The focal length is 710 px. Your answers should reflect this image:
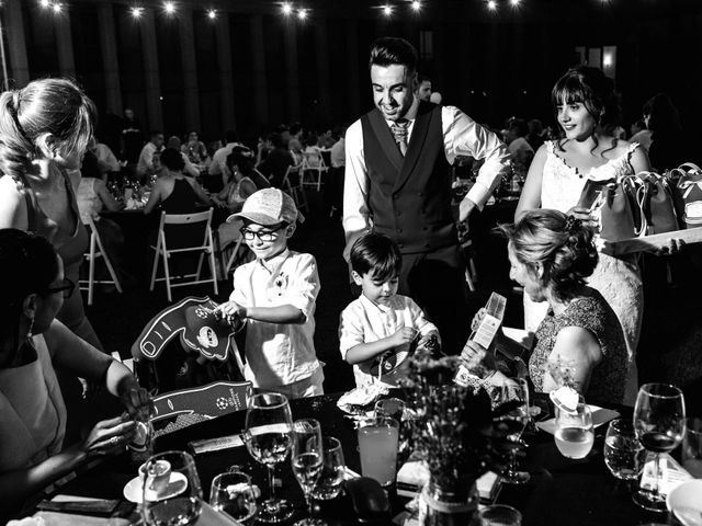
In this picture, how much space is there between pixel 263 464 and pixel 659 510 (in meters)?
0.87

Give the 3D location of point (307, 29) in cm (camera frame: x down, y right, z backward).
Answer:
(-678, -125, -2052)

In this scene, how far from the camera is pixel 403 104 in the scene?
305cm

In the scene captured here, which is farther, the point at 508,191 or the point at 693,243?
the point at 508,191

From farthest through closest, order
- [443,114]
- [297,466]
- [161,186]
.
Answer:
[161,186] > [443,114] > [297,466]

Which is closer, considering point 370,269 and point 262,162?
point 370,269

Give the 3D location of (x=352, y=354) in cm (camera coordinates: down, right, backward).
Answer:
(36, 1, -277)

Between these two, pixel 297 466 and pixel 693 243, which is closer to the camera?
pixel 297 466

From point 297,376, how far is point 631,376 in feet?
4.61

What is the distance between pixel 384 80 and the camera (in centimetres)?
303

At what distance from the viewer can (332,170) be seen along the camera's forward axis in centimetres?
1009

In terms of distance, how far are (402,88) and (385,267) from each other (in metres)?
0.81

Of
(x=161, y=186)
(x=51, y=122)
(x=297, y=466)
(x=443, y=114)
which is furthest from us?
(x=161, y=186)

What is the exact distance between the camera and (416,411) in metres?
1.24

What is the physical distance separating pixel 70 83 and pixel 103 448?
152 centimetres

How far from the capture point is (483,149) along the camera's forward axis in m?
3.34

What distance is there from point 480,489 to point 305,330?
5.14 feet

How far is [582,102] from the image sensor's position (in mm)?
3191

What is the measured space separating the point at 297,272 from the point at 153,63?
15.9 metres

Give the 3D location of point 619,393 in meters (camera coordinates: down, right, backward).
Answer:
(0.43, 0.88, -2.33)

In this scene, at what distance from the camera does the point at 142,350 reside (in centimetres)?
252

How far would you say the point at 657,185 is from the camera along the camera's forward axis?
319 centimetres

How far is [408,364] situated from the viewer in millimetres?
1250
